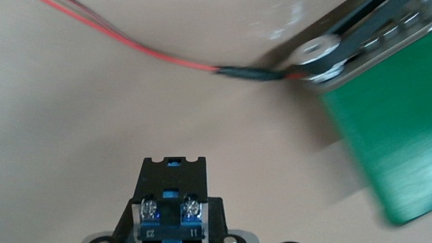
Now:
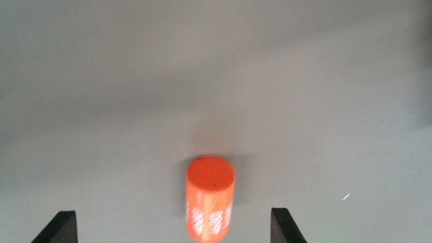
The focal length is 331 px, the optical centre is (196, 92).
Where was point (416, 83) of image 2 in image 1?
[309, 171]
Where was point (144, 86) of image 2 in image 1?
[80, 232]
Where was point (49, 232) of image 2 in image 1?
on the gripper
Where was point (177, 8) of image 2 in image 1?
[82, 170]
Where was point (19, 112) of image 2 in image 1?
out of view
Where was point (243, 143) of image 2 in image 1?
out of view
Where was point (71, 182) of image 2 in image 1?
out of view
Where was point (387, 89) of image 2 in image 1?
[286, 181]
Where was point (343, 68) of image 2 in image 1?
[238, 176]
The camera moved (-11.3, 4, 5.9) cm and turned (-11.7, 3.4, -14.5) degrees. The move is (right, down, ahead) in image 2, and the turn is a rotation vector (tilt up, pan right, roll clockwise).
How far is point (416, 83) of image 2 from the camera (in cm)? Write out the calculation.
Same point in image 1: (309, 171)
Lens distortion: small
Corrected for the turn = (309, 171) rotated by (11.7, -3.4, 14.5) degrees = (270, 124)
Parallax in x = 270 - 416 = -146 px
Pixels from centre = 270 - 196 = 74 px
Depth = (focal length * move right - pixels from centre * move ahead) / parallax = (331 * (-11.3) - 74 * 5.9) / (-146) = (-3740.3 - 436.6) / (-146) = -4176.9 / (-146) = 28.6 cm
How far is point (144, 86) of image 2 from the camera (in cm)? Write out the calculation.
Same point in image 1: (80, 232)
Lens distortion: small
Corrected for the turn = (80, 232) rotated by (11.7, -3.4, 14.5) degrees = (42, 127)
Parallax in x = 42 - 144 = -102 px
Pixels from centre = 42 - 196 = -154 px
Depth = (focal length * move right - pixels from centre * move ahead) / parallax = (331 * (-11.3) - (-154) * 5.9) / (-102) = (-3740.3 - (-908.6)) / (-102) = -2831.7 / (-102) = 27.8 cm
